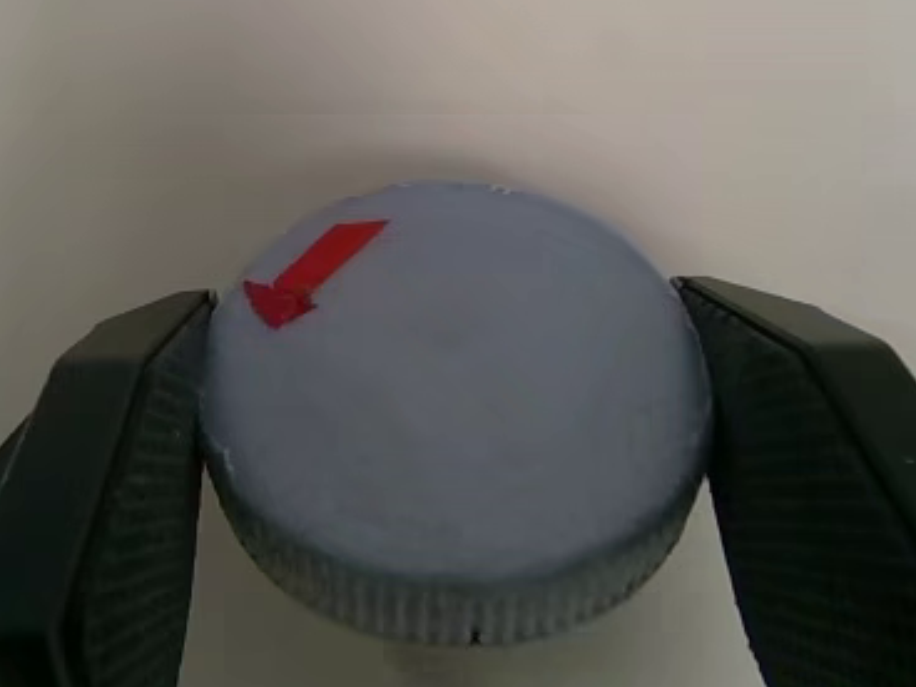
| width of the lid in scene | 44mm |
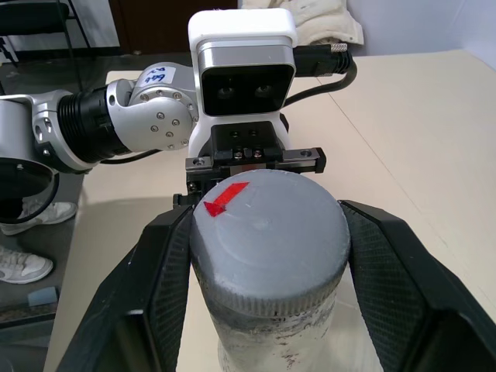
| width of the round grey ribbed screw lid in scene | 45mm |
